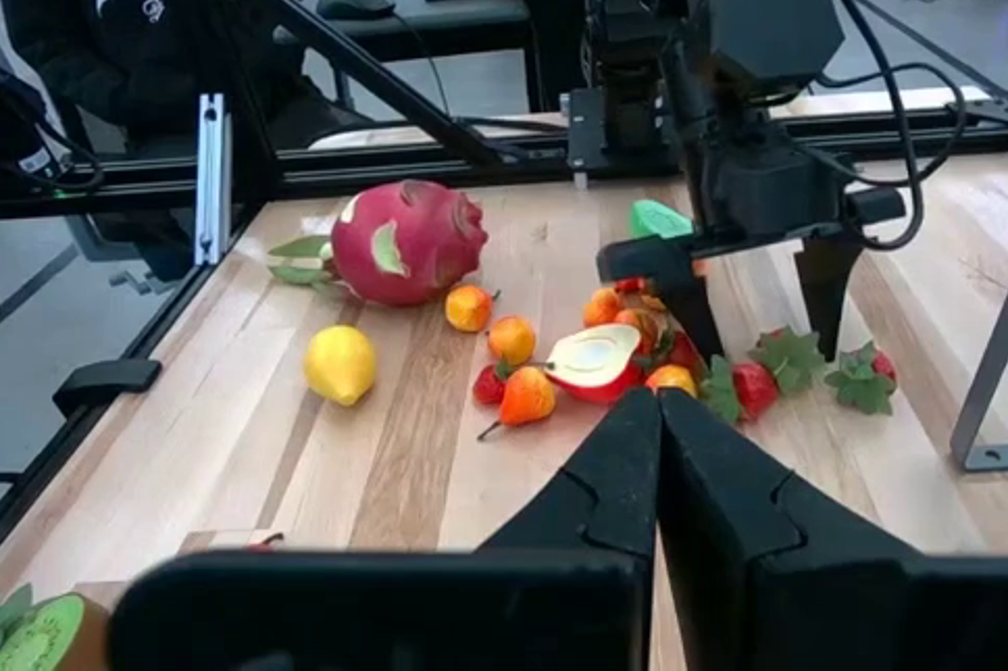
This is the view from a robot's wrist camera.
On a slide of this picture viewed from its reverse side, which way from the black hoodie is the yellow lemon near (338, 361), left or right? Left.
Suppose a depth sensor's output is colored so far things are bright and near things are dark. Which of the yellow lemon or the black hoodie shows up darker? The yellow lemon.
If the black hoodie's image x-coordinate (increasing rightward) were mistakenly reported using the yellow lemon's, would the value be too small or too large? Too large.
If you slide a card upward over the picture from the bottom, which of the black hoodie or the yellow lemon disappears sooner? The yellow lemon.
